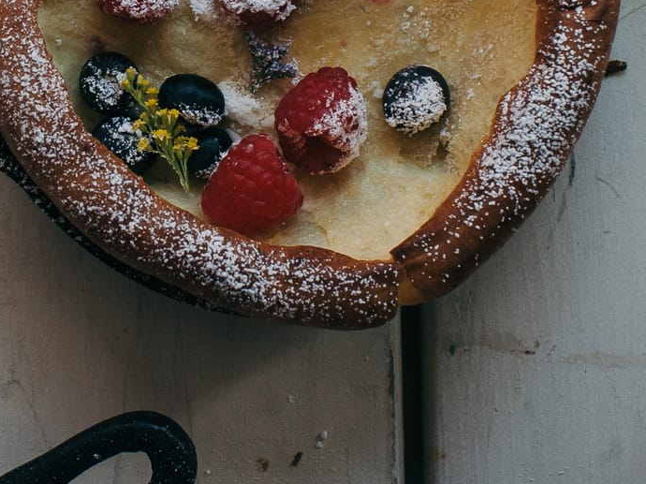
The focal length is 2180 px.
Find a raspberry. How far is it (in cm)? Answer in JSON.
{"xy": [250, 187], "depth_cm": 51.3}
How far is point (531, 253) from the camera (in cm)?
56.2
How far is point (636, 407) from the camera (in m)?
0.559
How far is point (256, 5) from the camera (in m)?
0.535
